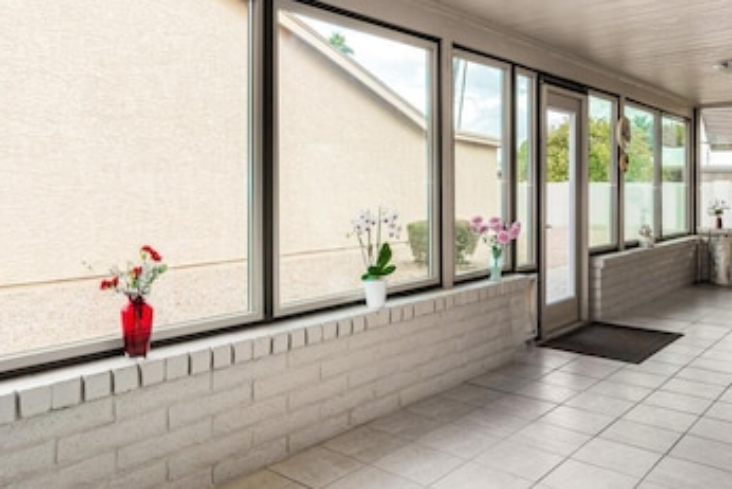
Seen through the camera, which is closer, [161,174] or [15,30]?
[15,30]

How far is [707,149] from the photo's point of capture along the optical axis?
8536mm

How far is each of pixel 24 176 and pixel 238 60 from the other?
1091mm

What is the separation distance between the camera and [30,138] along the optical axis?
2309 millimetres

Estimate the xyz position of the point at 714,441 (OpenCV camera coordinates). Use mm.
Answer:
(1748, 971, 3315)

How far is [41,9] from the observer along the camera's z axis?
230 cm

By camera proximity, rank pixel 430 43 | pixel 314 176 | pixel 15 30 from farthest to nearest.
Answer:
1. pixel 430 43
2. pixel 314 176
3. pixel 15 30

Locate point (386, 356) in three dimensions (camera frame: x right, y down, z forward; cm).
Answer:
(11, 60, 359)

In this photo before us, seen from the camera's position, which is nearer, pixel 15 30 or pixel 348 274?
pixel 15 30

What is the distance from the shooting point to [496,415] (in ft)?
12.0

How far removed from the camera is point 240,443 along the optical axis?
2.87 meters

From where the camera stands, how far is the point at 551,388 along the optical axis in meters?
4.13

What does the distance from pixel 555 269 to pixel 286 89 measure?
128 inches

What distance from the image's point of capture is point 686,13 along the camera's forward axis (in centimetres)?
407

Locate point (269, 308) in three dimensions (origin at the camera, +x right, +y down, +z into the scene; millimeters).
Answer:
(-464, 292, 3111)

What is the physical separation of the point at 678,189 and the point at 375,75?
6.11m

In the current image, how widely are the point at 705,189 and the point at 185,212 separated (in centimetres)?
802

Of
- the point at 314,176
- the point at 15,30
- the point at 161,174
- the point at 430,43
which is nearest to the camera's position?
the point at 15,30

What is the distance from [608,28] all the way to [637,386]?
2493 mm

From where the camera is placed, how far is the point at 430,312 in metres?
3.88

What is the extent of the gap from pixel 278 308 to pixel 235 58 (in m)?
1.22

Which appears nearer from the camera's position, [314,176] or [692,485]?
[692,485]

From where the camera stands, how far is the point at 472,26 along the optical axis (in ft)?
14.1
